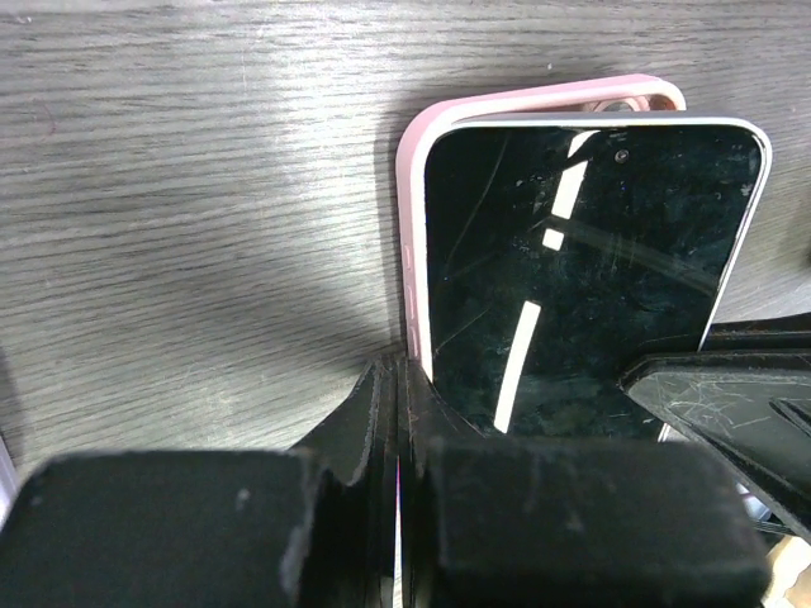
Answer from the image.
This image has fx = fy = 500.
Is the pink phone case at (643,91) less than 4 cm away from the gripper tips or not? (Y/N)
Answer: N
